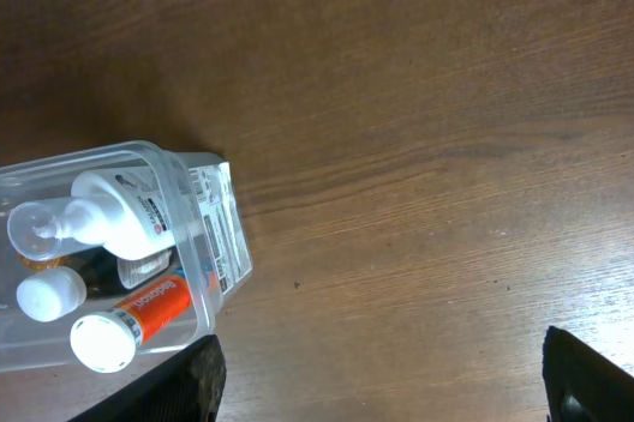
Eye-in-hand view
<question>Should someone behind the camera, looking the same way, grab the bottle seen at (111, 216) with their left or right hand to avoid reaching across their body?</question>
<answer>Left</answer>
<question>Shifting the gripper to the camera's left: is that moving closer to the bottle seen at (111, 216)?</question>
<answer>Yes</answer>
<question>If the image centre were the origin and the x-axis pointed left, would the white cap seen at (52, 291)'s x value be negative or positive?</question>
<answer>Positive</answer>
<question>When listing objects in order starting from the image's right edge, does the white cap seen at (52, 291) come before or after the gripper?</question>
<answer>After</answer>
